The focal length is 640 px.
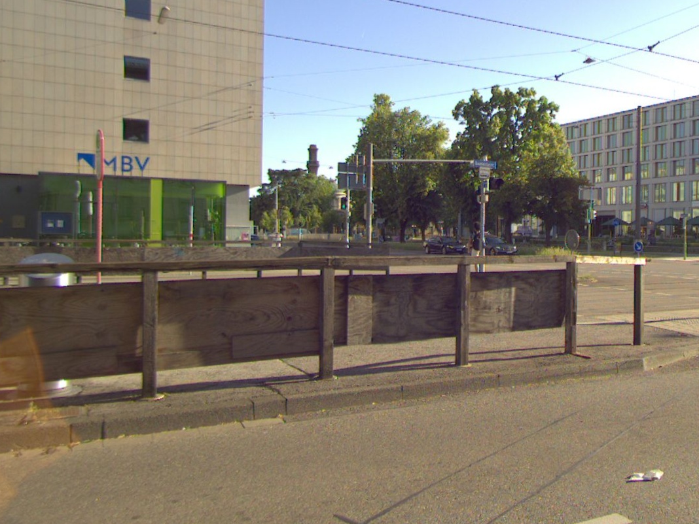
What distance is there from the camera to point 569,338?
7.33 meters

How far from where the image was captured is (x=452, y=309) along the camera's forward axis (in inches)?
253

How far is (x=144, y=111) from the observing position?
125 ft

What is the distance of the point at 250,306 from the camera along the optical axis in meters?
5.72

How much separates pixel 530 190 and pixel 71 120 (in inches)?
1477

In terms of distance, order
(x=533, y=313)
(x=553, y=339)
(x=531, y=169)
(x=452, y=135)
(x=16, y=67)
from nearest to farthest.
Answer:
(x=533, y=313)
(x=553, y=339)
(x=16, y=67)
(x=531, y=169)
(x=452, y=135)

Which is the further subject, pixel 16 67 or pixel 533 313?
pixel 16 67

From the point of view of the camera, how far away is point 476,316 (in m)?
6.56

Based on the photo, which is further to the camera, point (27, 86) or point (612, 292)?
point (27, 86)

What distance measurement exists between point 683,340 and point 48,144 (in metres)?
35.7

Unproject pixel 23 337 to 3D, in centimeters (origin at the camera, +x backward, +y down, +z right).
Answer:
(-515, 51, -230)

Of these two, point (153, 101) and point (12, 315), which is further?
point (153, 101)

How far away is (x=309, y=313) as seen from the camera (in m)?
5.91

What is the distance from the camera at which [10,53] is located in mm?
35766

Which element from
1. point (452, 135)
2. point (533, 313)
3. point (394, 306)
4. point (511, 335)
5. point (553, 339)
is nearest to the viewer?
point (394, 306)

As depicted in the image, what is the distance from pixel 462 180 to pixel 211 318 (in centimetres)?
6423

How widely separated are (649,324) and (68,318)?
25.0 feet

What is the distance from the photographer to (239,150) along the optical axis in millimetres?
39963

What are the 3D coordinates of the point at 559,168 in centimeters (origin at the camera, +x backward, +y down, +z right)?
(-5539, -805, 1884)

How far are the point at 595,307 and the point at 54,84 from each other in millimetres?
33256

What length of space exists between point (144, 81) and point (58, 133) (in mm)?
5114

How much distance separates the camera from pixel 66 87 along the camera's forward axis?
3667 cm

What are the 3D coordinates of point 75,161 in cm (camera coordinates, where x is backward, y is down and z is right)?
(-3701, -521, -1427)
